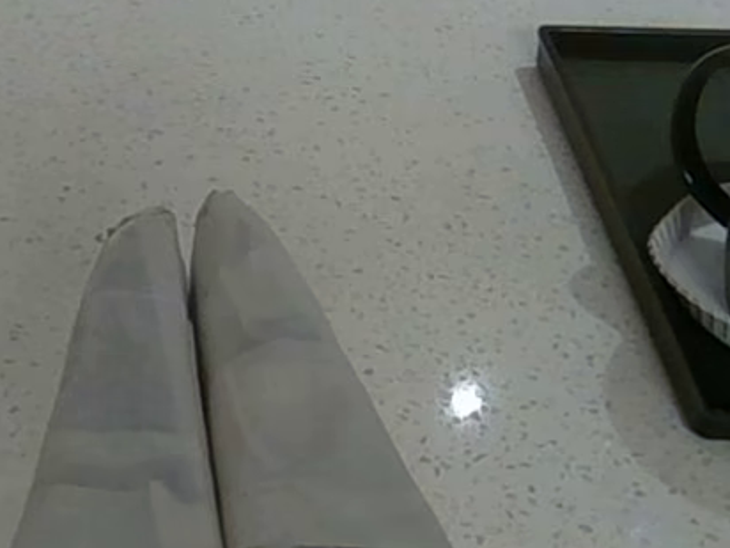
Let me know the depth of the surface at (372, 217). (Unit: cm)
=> 47.1 cm.
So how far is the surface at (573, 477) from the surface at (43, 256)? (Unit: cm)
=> 20.0 cm.
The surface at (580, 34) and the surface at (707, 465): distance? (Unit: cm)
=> 24.2 cm.
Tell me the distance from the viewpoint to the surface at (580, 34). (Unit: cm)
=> 57.0 cm.
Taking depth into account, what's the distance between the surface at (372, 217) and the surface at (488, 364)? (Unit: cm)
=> 8.5 cm.
